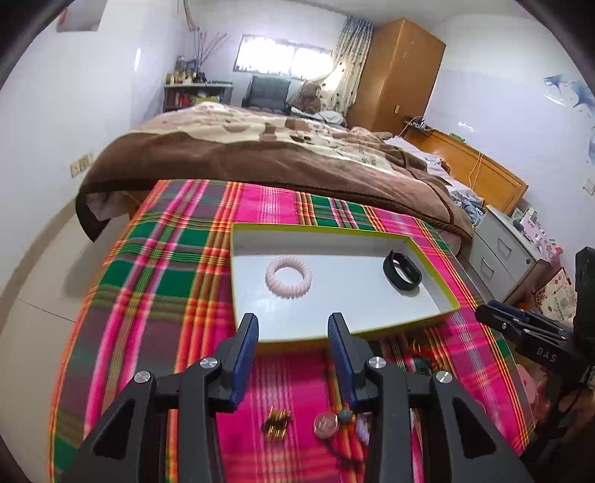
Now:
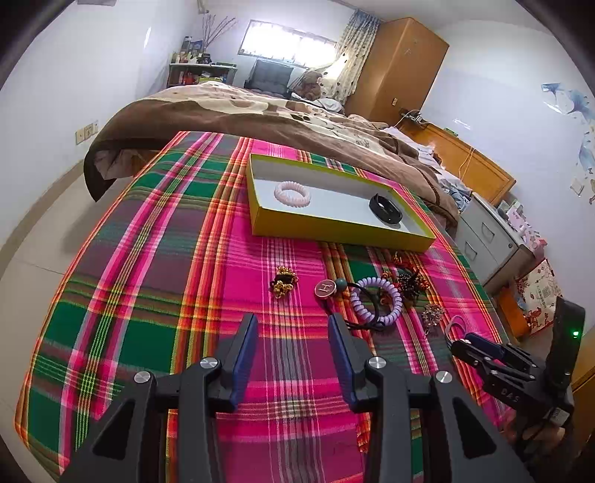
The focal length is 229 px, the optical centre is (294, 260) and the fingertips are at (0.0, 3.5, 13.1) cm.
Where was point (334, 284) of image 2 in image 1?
[336, 421]
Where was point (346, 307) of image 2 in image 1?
[350, 437]
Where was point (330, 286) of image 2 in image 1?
[330, 424]
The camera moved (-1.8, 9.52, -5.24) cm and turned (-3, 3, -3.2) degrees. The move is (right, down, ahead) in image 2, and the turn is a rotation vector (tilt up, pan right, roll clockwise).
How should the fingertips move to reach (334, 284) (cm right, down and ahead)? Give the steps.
Same point in image 1: (336, 421)
Lens distortion: too large to triangulate
Depth ~ 20.1 cm
Right of the camera = (x - centre x) * depth / focal length = (334 - 294) * 20.1 / 229 = 3.5 cm
Down from the camera = (y - centre y) * depth / focal length = (284 - 260) * 20.1 / 229 = 2.1 cm
Offset = (right, down, depth) - fingertips = (3.5, 2.1, 20.1) - (0.0, 3.5, 13.1) = (3.5, -1.4, 7.0) cm
Between the fingers? no
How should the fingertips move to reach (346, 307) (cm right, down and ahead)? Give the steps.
Same point in image 1: (350, 437)
Lens distortion: too large to triangulate
Depth ~ 20.4 cm
Right of the camera ~ 4.7 cm
Down from the camera ~ 4.4 cm
Offset = (right, down, depth) - fingertips = (4.7, 4.4, 20.4) - (0.0, 3.5, 13.1) = (4.7, 0.9, 7.3) cm
Between the fingers? no
